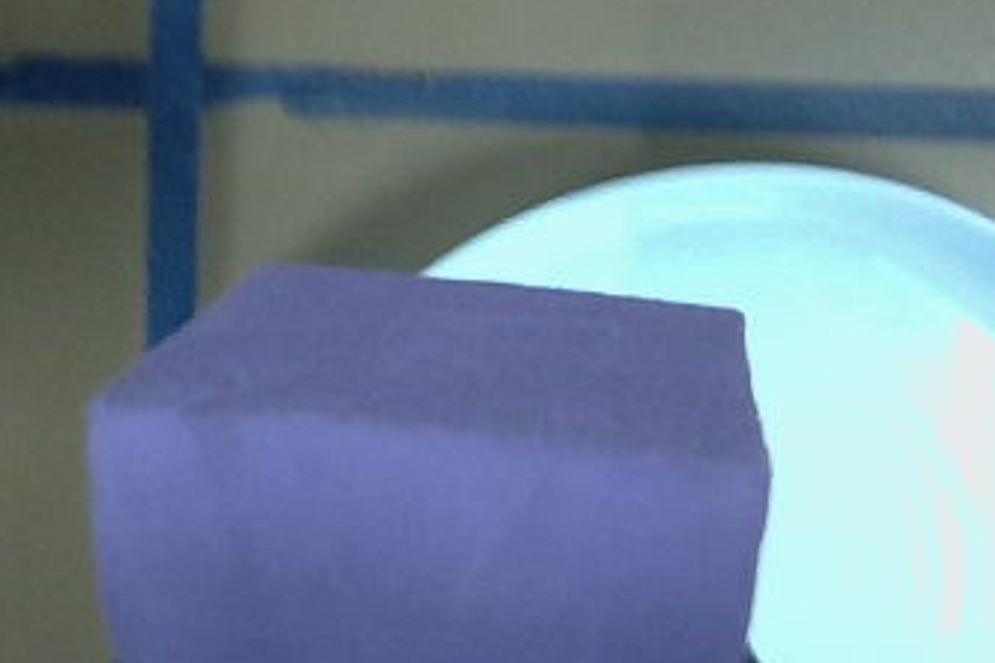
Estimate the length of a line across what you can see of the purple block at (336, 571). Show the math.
Physical size ≈ 5.7 cm
Endpoints: (101, 571), (752, 571)
Size in the image = 752 − 101 = 651 px
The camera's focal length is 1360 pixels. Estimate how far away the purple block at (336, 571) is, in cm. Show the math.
Distance from the camera = focal length × physical size / size in the image = 1360 × 5.7 / 651 = 11.9 cm
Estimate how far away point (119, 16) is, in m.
0.250
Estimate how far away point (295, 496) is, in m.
0.121
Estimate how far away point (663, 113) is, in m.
0.253
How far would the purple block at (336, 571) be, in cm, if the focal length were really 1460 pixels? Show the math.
Distance from the camera = focal length × physical size / size in the image = 1460 × 5.7 / 651 = 12.8 cm
